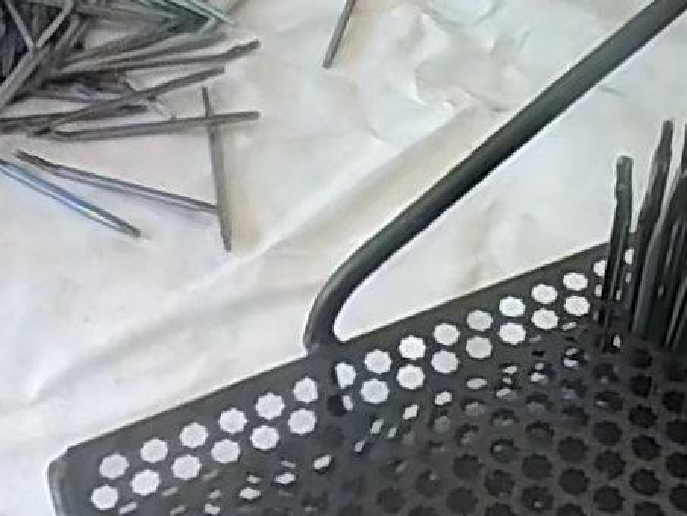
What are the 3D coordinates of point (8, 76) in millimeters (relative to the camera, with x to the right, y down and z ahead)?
(-181, -98, 550)

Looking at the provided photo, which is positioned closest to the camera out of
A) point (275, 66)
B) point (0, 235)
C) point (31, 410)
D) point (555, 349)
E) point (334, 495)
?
point (334, 495)

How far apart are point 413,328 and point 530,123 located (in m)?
0.074

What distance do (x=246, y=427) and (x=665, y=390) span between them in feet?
0.407

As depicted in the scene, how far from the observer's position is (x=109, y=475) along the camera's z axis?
286 millimetres

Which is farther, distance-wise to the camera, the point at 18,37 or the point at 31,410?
the point at 18,37

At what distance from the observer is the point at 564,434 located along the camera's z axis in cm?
28.6

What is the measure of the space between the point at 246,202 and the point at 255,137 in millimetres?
46

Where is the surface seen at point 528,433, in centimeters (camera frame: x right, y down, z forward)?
(5.3, 5.1, 28.8)

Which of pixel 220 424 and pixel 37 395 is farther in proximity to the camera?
pixel 37 395

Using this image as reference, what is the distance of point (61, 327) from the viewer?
0.449 metres

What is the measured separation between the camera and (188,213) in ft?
1.603

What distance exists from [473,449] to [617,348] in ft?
0.187

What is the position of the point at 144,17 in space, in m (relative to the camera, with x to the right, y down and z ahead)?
(-0.114, -0.138, 0.582)

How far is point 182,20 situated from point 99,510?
1.199 ft

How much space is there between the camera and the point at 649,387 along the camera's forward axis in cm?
29.5

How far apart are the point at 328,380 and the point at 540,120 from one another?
100 millimetres

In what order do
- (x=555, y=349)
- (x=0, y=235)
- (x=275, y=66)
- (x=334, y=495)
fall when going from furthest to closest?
(x=275, y=66)
(x=0, y=235)
(x=555, y=349)
(x=334, y=495)

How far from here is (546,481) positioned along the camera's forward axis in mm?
276

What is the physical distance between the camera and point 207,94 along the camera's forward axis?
53.8 centimetres

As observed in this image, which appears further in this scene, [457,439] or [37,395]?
[37,395]

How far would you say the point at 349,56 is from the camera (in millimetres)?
550

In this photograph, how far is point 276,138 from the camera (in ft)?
1.688
